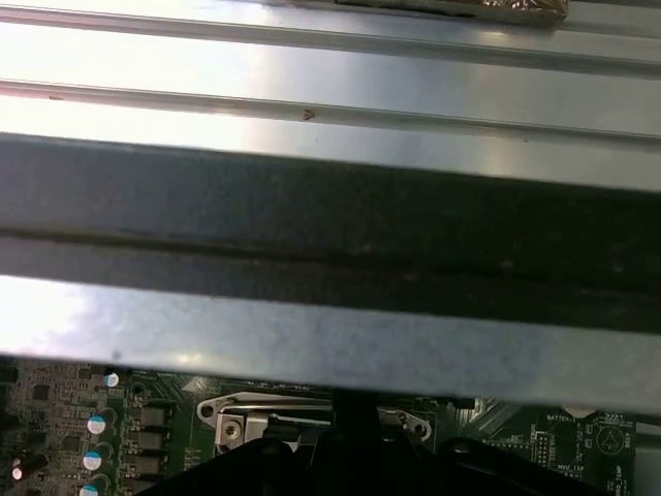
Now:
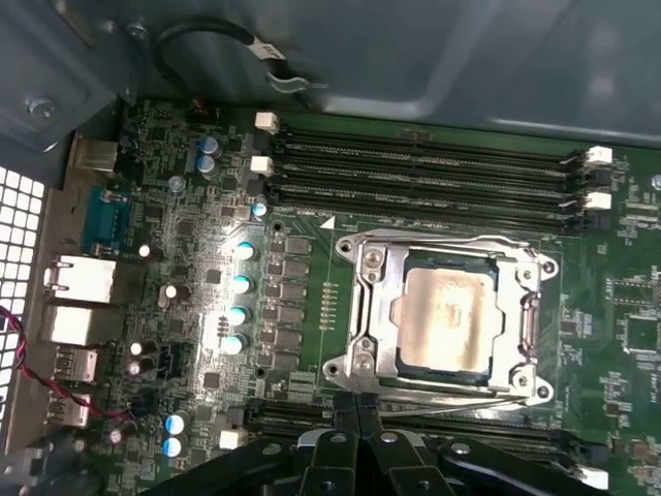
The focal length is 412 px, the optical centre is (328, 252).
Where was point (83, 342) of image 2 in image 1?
out of view
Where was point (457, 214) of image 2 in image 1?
hidden
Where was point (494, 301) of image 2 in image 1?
hidden
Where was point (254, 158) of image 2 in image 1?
hidden
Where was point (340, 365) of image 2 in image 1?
out of view
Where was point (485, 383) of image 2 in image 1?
out of view
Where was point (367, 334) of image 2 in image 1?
out of view
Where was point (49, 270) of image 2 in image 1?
out of view
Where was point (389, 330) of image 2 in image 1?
out of view
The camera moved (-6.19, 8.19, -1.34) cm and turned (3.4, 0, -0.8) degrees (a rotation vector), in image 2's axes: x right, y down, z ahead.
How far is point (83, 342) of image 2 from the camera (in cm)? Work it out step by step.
Match in image 1: out of view, so can't triangulate
Depth by eye: about 15.6 cm
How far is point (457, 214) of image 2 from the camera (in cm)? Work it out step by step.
Match in image 1: hidden, so can't triangulate
Depth by eye: about 19.0 cm
